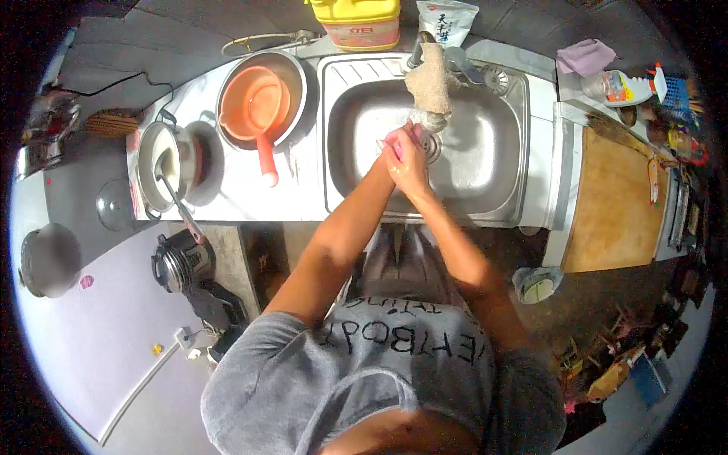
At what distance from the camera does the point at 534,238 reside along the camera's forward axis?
0.540m

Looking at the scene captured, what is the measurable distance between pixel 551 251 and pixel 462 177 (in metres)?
0.364

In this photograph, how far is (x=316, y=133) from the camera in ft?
1.694

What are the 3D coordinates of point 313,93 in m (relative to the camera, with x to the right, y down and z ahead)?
(-0.128, -0.323, 0.481)

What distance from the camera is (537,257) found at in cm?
55.2

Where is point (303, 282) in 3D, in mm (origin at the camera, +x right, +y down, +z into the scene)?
(-80, 68, 282)

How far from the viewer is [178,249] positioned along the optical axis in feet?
2.604

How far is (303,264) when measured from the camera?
1.024 ft

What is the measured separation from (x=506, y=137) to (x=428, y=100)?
18.13 inches

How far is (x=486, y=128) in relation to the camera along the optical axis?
56.8cm

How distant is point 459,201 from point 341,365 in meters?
0.600

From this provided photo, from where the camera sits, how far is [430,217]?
38.7 cm

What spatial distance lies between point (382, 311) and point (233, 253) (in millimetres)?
985

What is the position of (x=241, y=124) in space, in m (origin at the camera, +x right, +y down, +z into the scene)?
(-0.329, -0.273, 0.507)

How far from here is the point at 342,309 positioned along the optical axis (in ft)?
0.837

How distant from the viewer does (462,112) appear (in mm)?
571
